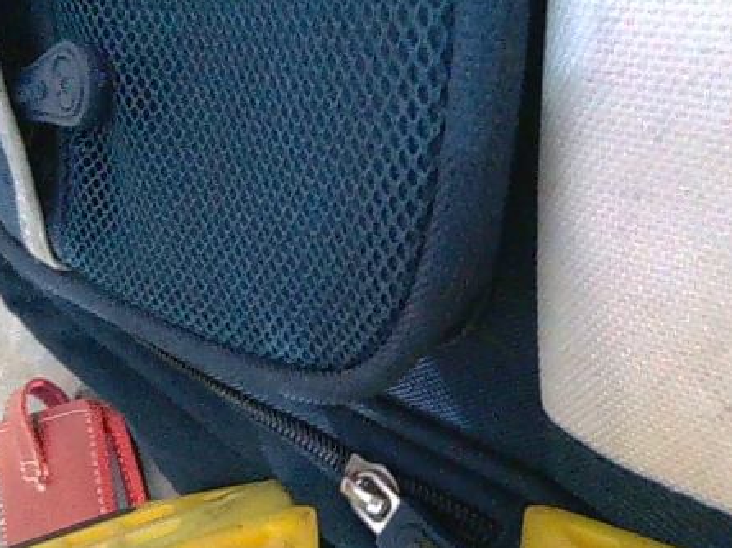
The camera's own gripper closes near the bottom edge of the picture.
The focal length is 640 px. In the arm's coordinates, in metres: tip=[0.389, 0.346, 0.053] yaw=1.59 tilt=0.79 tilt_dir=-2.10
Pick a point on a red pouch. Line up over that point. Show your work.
Red pouch: at (53, 450)
Where the gripper would land: (438, 529)
Offset right in the picture ≈ -0.181 m
Offset up in the picture ≈ -0.028 m (measured parallel to the ground, though from here the point appears above the landing spot)
Picture right, in the arm's axes = (cos(yaw), sin(yaw)) = (cos(1.59), sin(1.59)) = (-0.019, 1.000)
Picture up, in the arm's axes = (-sin(yaw), cos(yaw)) = (-1.000, -0.019)
Move = offset right × picture right + offset up × picture up = -0.181 × (-0.019, 1.000) + (-0.028) × (-1.000, -0.019) = (0.031, -0.180) m
Goal = tip + move = (0.389, 0.346) + (0.031, -0.180) = (0.420, 0.166) m
Length of the move = √(0.031² + (-0.180)²) = 0.183 m
Lined up to begin with (within 0.02 m)? 0.183 ≥ 0.02, so no
